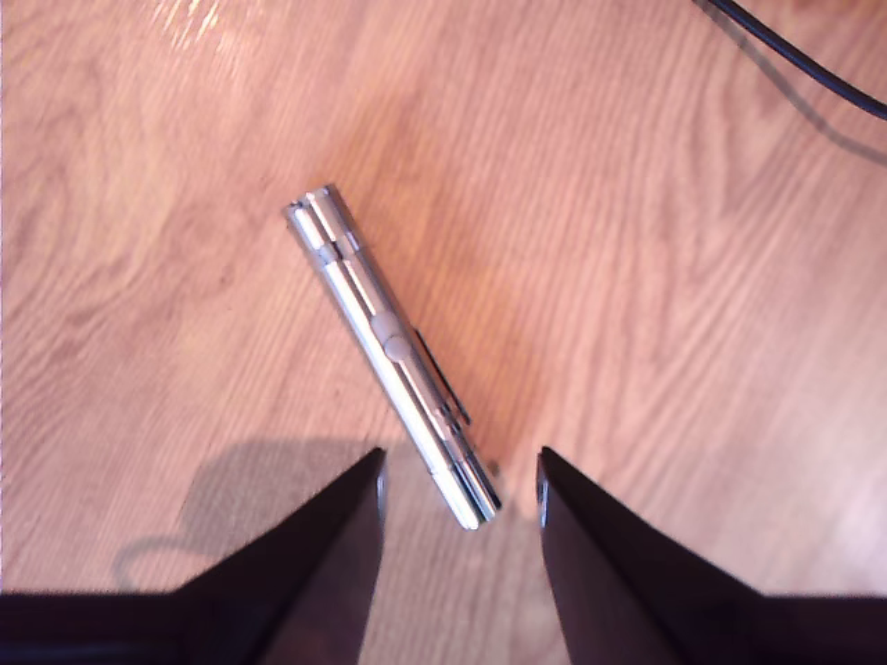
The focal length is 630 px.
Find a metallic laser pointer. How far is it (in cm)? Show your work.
Position in the image: (435, 419)
Opposite edges: (306, 194), (491, 519)
Apparent size = √((491 - 306)² + (519 - 194)²) = 374 px
Real size ≈ 10.9 cm
Distance from the camera = focal length × real size / apparent size = 630 × 10.9 / 374 = 18.4 cm
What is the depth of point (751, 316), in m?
0.22
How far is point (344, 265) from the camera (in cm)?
17.1
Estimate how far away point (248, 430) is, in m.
0.19
